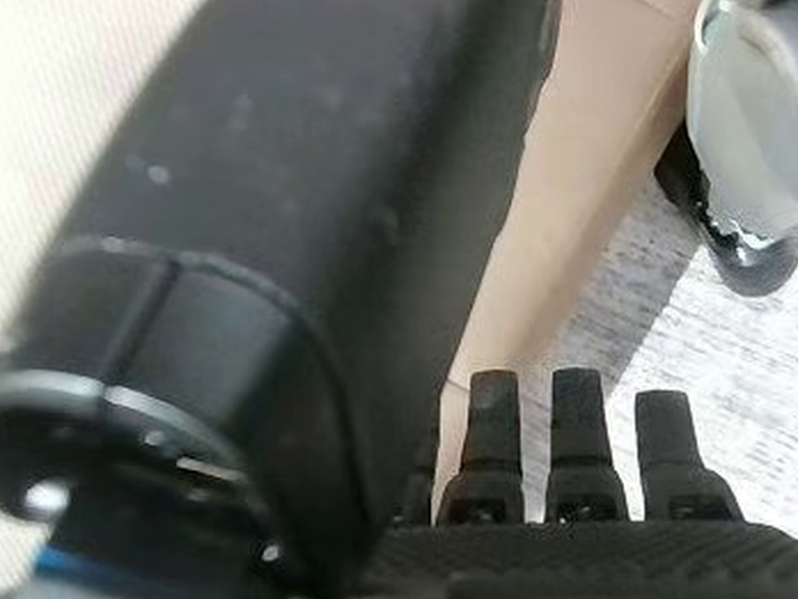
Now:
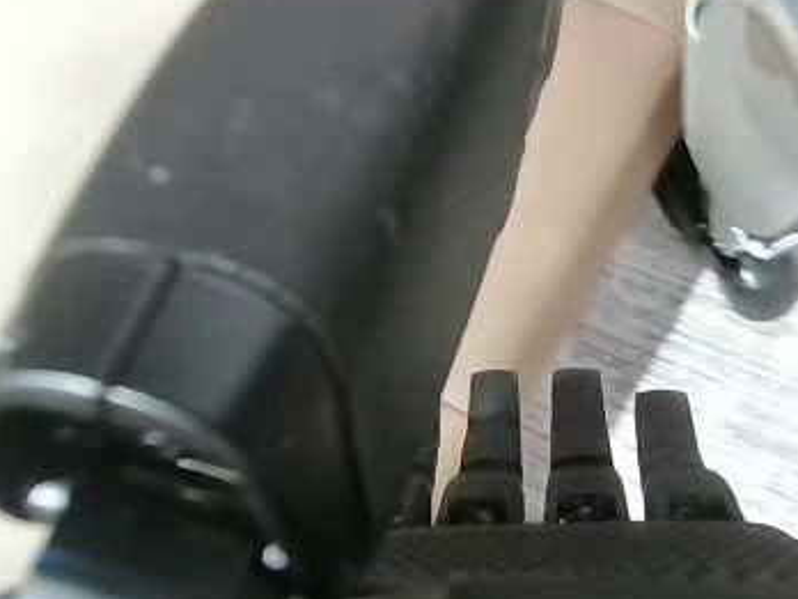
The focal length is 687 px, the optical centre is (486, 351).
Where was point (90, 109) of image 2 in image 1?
[112, 112]
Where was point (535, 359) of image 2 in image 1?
[537, 341]
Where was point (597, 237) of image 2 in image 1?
[600, 224]
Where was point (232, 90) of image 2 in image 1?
on the gripper
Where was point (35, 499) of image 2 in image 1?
on the gripper
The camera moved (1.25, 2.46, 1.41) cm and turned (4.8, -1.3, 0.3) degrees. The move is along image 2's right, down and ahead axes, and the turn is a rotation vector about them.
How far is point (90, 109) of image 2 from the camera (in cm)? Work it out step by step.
Match in image 1: (112, 112)
Lens distortion: small
Corrected for the turn = (112, 112) rotated by (-4.8, 1.3, -0.3) degrees = (140, 179)
Parallax in y = 179 - 109 = 70 px
Pixels from centre = 179 - 351 = -172 px
Depth = (focal length · move down - pixels from centre · move ahead) / parallax = (687 · 2.46 - (-172) · 1.41) / 70 = (1690.02 - (-242.52)) / 70 = 1932.54 / 70 = 27.6 cm
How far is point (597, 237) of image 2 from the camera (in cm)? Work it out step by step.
Match in image 1: (600, 224)
Lens distortion: small
Corrected for the turn = (600, 224) rotated by (-4.8, 1.3, -0.3) degrees = (614, 282)
Parallax in y = 282 - 237 = 45 px
Pixels from centre = 282 - 351 = -69 px
Depth = (focal length · move down - pixels from centre · move ahead) / parallax = (687 · 2.46 - (-69) · 1.41) / 45 = (1690.02 - (-97.29)) / 45 = 1787.31 / 45 = 39.7 cm
